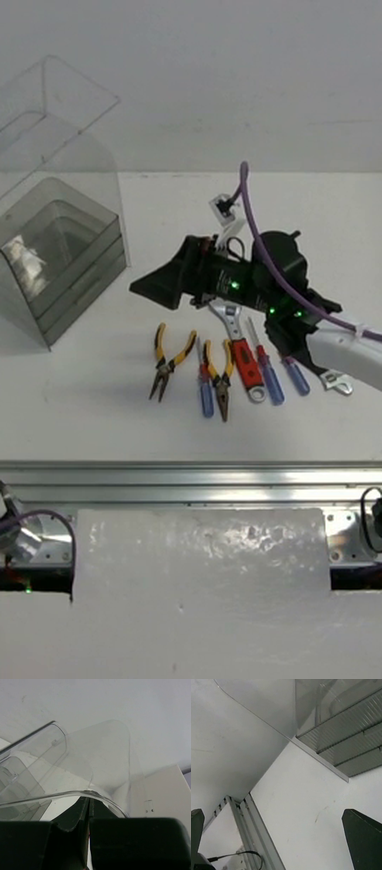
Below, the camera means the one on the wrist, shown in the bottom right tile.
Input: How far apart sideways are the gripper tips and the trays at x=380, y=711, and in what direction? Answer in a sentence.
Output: My estimate is 0.14 m right.
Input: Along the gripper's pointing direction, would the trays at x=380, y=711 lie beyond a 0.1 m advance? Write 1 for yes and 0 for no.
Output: 1
